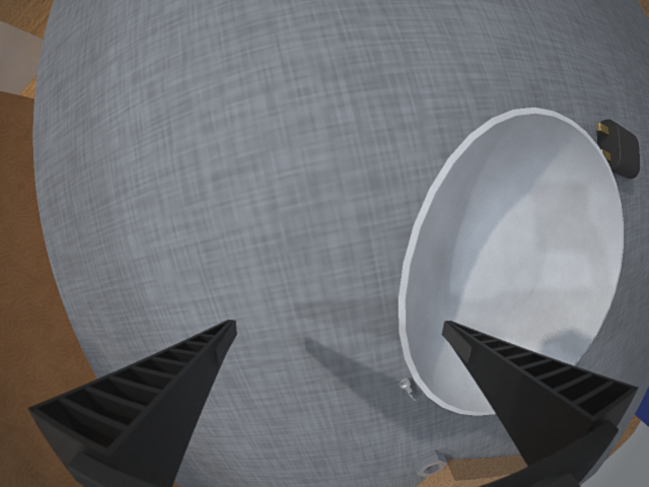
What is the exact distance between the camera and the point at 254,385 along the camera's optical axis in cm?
16.6

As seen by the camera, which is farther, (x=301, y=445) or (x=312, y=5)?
(x=301, y=445)

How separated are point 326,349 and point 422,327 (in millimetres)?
62

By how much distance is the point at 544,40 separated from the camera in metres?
0.121

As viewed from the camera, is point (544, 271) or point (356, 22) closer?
point (356, 22)

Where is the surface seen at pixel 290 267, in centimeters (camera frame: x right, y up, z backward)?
(-1.9, -1.3, -15.1)

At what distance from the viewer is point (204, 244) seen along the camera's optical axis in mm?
148

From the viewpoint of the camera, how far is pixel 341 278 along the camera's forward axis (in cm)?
15.2

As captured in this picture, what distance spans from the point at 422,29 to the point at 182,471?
1.451 feet

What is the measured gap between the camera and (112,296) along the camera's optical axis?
154mm

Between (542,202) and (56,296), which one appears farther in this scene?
(56,296)

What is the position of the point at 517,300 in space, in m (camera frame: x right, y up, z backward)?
(0.134, -0.040, -0.153)

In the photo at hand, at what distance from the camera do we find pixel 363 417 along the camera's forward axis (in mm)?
173

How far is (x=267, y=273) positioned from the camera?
0.152 meters

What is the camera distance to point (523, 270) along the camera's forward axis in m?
0.149

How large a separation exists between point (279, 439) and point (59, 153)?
0.956ft

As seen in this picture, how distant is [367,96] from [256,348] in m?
0.164

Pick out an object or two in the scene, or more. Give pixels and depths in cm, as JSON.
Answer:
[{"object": "charger", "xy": [613, 148], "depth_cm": 11.9}, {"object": "nut", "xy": [428, 461], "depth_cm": 17.4}, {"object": "box", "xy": [474, 472], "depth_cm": 17.0}, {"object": "bolt", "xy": [406, 386], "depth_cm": 15.9}, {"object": "bowl", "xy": [511, 251], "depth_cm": 14.7}]
